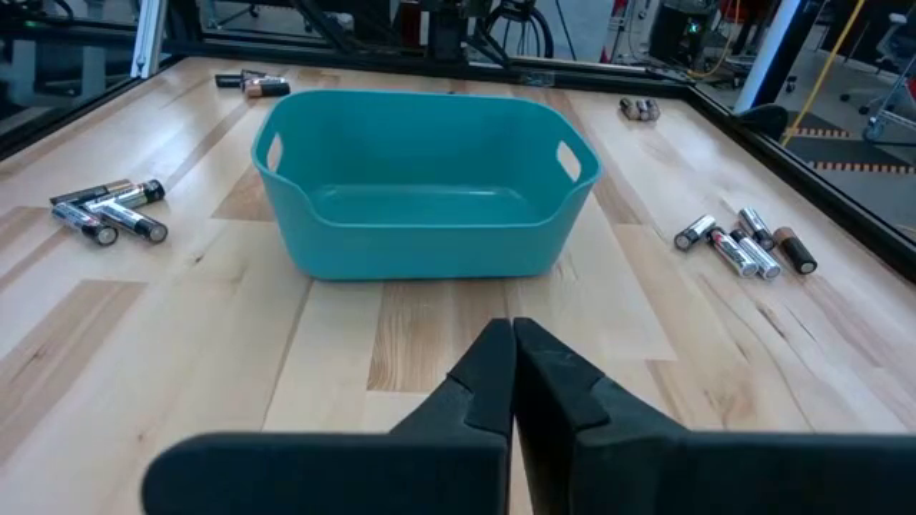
> Which of these is nearer to the robot's fingertips: the silvery battery located at x=733, y=252 or the dark cylindrical battery located at x=790, y=243?
the silvery battery
> Tell me which way, left or right, the TCP should go for the darker blue-teal bin located at x=424, y=190.
left
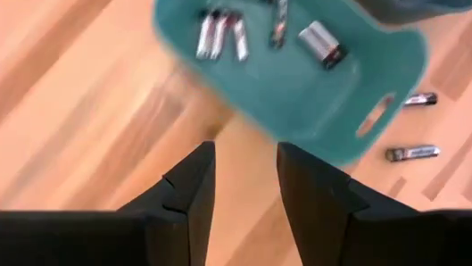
> Which of these is nearer to the robot's fingertips: the silver-and-black battery located at x=423, y=151 or the silvery battery located at x=280, y=24?
the silvery battery
